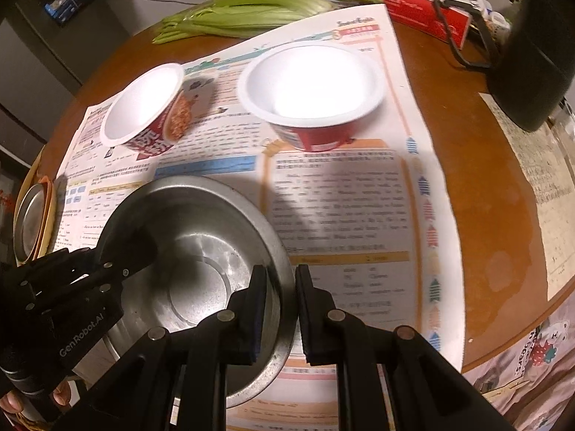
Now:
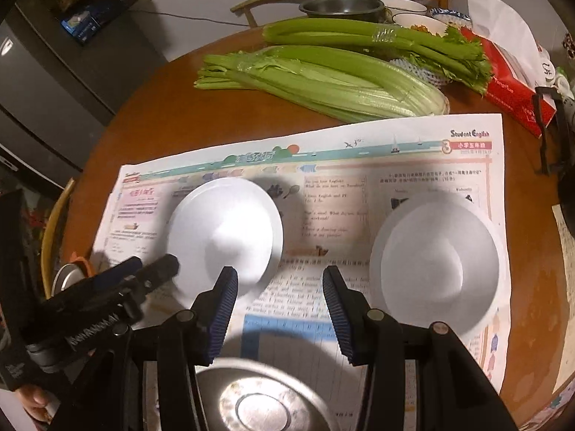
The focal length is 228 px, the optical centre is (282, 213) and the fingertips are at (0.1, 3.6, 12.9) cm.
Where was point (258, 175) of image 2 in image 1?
[185, 79]
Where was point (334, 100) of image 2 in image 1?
[247, 21]
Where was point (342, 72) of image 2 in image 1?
[256, 5]
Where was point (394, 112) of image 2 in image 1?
[289, 19]
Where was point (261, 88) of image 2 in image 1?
[202, 32]
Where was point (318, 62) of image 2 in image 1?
[241, 3]
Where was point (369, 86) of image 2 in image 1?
[273, 8]
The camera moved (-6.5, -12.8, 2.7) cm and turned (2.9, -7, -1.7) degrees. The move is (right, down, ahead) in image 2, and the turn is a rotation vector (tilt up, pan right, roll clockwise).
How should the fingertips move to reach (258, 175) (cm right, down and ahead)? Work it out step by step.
Match in image 1: (185, 79)
Lens distortion: too large to triangulate
Estimated depth ≈ 24.1 cm
Right of the camera = (x - centre x) × depth / focal length = (258 - 282) × 24.1 / 228 = -2.5 cm
Down from the camera = (y - centre y) × depth / focal length = (175 - 213) × 24.1 / 228 = -4.0 cm
Offset = (right, down, depth) - fingertips = (-2.5, -4.0, 24.1) - (0.1, 3.6, 12.9) = (-2.6, -7.6, 11.2) cm
Between the fingers? no
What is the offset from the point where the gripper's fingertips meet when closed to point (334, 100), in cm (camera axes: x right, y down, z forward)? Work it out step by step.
Match in image 1: (247, 21)
Lens distortion: too large to triangulate
Estimated depth ≈ 21.0 cm
Right of the camera ≈ 5.4 cm
Down from the camera ≈ -11.6 cm
Offset = (right, down, depth) - fingertips = (5.4, -11.6, 21.0) - (0.1, 3.6, 12.9) = (5.3, -15.2, 8.1) cm
Between the fingers? no
